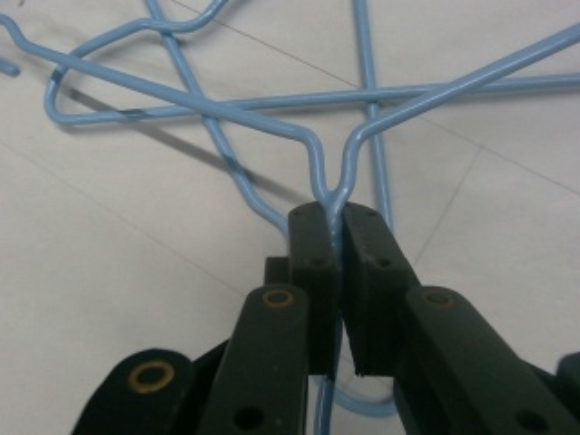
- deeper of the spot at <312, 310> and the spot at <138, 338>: The spot at <138, 338>.
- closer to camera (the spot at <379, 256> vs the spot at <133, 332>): The spot at <379, 256>.
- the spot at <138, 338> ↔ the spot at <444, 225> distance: 4.9 in.
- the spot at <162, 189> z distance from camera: 6.3 in.
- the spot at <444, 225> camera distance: 5.6 in.
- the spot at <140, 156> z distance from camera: 6.5 in.
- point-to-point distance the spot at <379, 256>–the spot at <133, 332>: 4.6 in.
